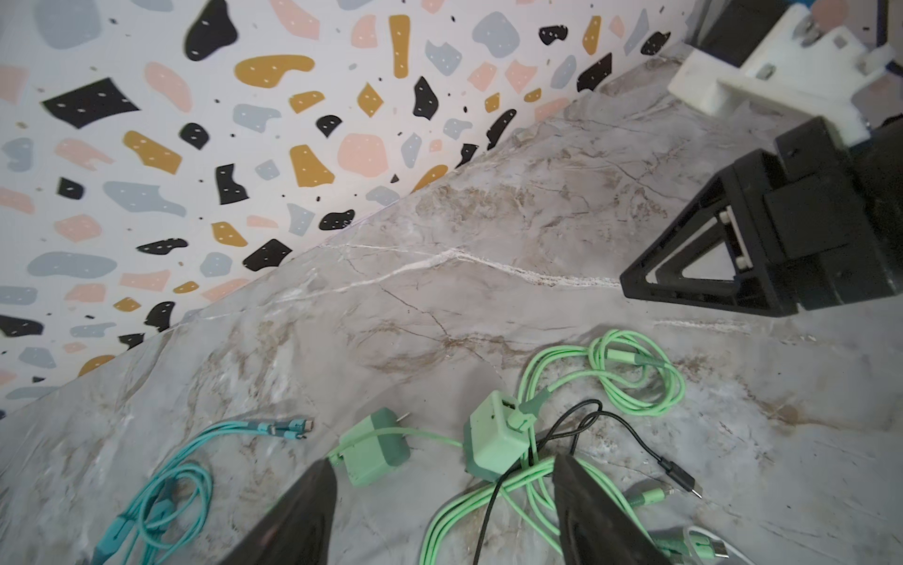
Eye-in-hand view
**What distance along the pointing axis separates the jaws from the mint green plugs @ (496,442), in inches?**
3.3 inches

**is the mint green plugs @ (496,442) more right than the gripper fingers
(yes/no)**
yes

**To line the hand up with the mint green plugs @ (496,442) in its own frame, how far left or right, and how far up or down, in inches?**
right: 1.3 inches, then down: 3.5 inches

